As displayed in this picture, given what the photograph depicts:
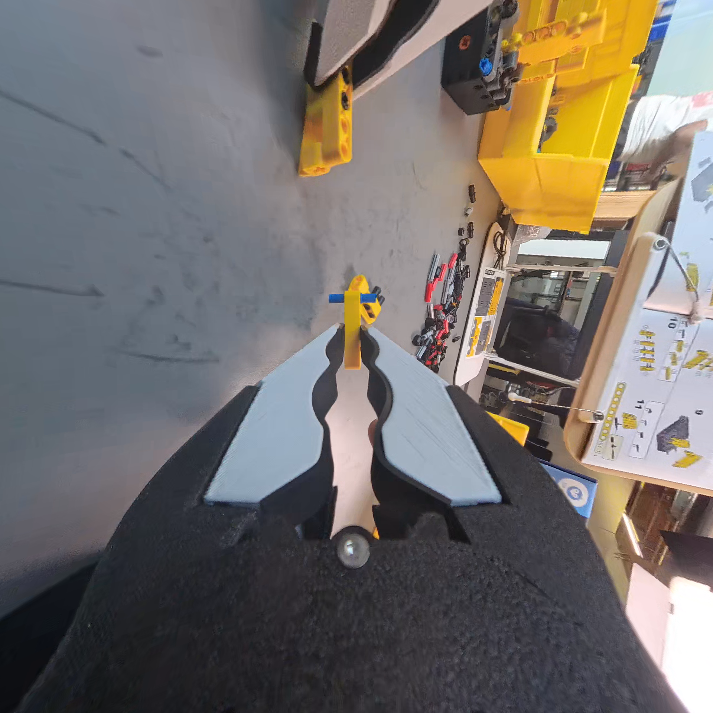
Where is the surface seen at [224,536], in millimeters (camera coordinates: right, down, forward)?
(-25, 34, 57)

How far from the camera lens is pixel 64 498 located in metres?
0.084

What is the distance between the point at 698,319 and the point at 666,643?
1.800 feet

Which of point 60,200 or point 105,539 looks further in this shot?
point 105,539

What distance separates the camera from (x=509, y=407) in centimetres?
194.8

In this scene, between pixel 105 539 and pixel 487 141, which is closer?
pixel 105 539

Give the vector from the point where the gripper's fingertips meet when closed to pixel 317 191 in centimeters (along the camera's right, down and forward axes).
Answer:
(-1.7, -5.9, -2.0)

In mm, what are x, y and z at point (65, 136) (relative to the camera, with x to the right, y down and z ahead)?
(-66, -50, 68)

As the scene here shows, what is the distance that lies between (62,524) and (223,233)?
9.9cm

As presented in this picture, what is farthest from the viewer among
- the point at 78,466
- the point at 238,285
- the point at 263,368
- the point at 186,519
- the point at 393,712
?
the point at 263,368

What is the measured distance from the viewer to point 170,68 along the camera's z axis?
0.080 meters

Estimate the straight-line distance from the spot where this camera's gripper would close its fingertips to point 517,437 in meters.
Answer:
0.246

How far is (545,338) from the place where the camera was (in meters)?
2.248

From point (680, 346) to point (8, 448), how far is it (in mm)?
505

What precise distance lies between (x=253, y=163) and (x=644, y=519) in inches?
190.84

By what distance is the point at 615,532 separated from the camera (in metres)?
3.179

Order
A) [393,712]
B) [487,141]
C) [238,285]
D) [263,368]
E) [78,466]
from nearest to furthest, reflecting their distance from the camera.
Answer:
[393,712], [78,466], [238,285], [263,368], [487,141]

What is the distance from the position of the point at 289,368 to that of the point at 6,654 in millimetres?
99

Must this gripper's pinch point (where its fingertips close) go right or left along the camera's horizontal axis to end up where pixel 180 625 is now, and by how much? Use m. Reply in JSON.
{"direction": "left", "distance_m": 0.025}

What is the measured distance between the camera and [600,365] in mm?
345

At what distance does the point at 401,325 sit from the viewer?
0.238 metres

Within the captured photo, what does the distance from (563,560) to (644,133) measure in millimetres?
3127

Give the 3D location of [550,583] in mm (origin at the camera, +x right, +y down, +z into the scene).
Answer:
(33, 38, 51)

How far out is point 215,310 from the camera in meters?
0.107

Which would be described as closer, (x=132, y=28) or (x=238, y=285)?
(x=132, y=28)

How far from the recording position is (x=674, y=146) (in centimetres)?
199.1

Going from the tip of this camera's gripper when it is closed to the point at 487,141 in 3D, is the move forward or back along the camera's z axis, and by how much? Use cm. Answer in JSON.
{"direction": "forward", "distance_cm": 12.0}
